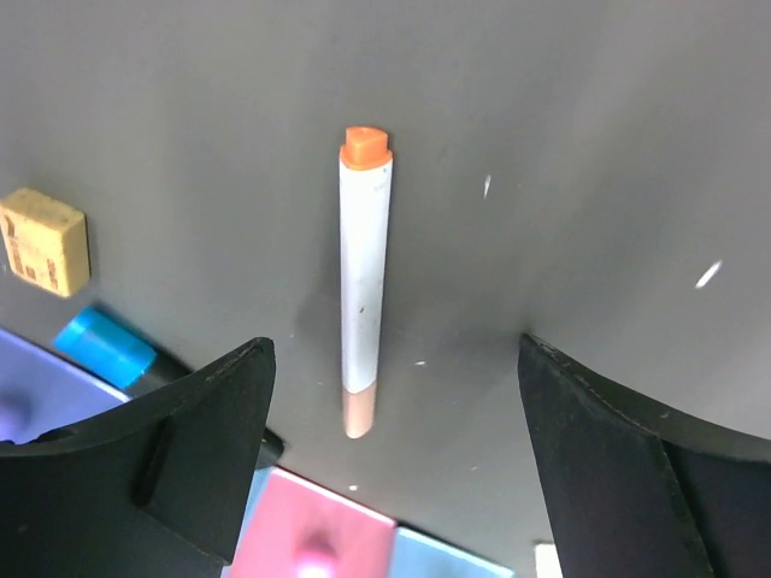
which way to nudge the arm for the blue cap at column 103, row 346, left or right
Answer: Left.
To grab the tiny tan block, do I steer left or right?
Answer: Left.
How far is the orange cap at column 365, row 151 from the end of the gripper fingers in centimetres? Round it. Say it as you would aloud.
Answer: Six centimetres.
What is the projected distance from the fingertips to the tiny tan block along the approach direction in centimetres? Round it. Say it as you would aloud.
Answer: Three centimetres.
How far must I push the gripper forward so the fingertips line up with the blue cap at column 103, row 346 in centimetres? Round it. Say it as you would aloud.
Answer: Two centimetres.
